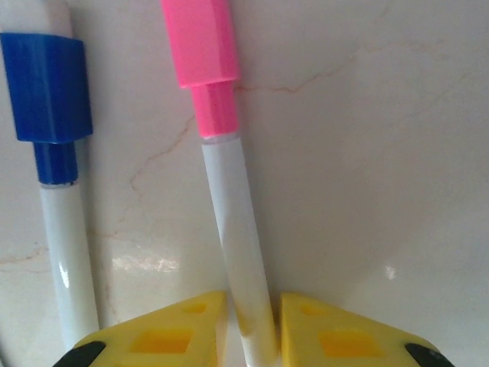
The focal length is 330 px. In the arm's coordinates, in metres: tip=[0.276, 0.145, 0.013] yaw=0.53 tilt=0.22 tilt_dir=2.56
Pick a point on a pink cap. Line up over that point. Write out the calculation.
Pink cap: at (198, 34)
Going straight down, the gripper lands at: (253, 307)
Error right in the image ≈ -0.010 m
Error up in the image ≈ 0.070 m
Image right, in the arm's axes = (cos(yaw), sin(yaw)) = (cos(0.53), sin(0.53)) = (0.863, 0.506)
Image up, in the arm's axes = (-sin(yaw), cos(yaw)) = (-0.506, 0.863)
Move = error right × image right + error up × image up = -0.010 × (0.863, 0.506) + 0.070 × (-0.506, 0.863) = (-0.044, 0.055) m
New position = tip + move = (0.276, 0.145) + (-0.044, 0.055) = (0.232, 0.200) m
Length of the move = √((-0.044)² + 0.055²) = 0.070 m
Lined up to begin with (within 0.02 m)? 0.070 ≥ 0.02, so no
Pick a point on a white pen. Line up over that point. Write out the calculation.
White pen: at (237, 240)
Going straight down, the gripper lands at: (253, 307)
Error right in the image ≈ -0.003 m
Error up in the image ≈ 0.023 m
Image right, in the arm's axes = (cos(yaw), sin(yaw)) = (cos(0.53), sin(0.53)) = (0.863, 0.506)
Image up, in the arm's axes = (-sin(yaw), cos(yaw)) = (-0.506, 0.863)
Move = error right × image right + error up × image up = -0.003 × (0.863, 0.506) + 0.023 × (-0.506, 0.863) = (-0.014, 0.018) m
New position = tip + move = (0.276, 0.145) + (-0.014, 0.018) = (0.262, 0.163) m
Length of the move = √((-0.014)² + 0.018²) = 0.023 m
Lined up to begin with (within 0.02 m)? 0.023 ≥ 0.02, so no
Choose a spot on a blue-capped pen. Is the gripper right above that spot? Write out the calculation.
Blue-capped pen: at (45, 87)
Going straight down, the gripper lands at: (253, 307)
Error right in the image ≈ -0.044 m
Error up in the image ≈ 0.059 m
Image right, in the arm's axes = (cos(yaw), sin(yaw)) = (cos(0.53), sin(0.53)) = (0.863, 0.506)
Image up, in the arm's axes = (-sin(yaw), cos(yaw)) = (-0.506, 0.863)
Move = error right × image right + error up × image up = -0.044 × (0.863, 0.506) + 0.059 × (-0.506, 0.863) = (-0.068, 0.029) m
New position = tip + move = (0.276, 0.145) + (-0.068, 0.029) = (0.208, 0.174) m
Length of the move = √((-0.068)² + 0.029²) = 0.074 m
Lined up (within 0.02 m)? 0.074 ≥ 0.02, so no
